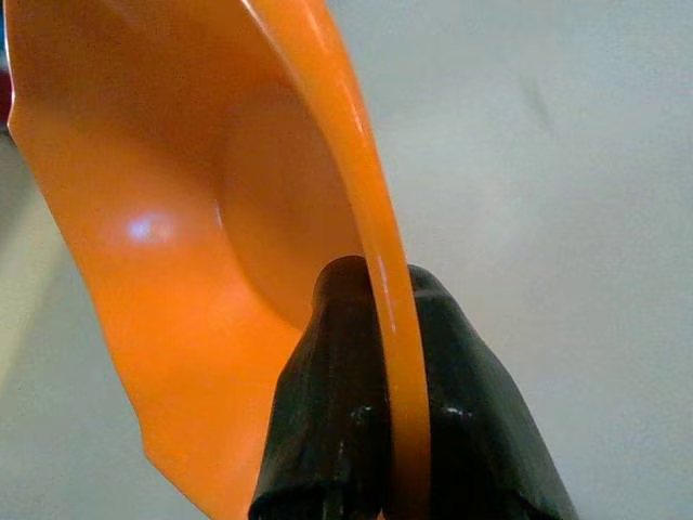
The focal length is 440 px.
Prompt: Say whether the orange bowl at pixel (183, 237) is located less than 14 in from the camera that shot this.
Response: Yes

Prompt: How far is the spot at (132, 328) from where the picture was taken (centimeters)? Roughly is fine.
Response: Approx. 19 cm

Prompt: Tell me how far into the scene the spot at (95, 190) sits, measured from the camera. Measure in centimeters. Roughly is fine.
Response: Approx. 18 cm

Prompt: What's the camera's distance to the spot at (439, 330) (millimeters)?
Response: Approx. 63 mm

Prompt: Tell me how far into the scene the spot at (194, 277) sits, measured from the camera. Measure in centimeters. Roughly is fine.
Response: Approx. 19 cm

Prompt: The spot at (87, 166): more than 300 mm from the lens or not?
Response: No

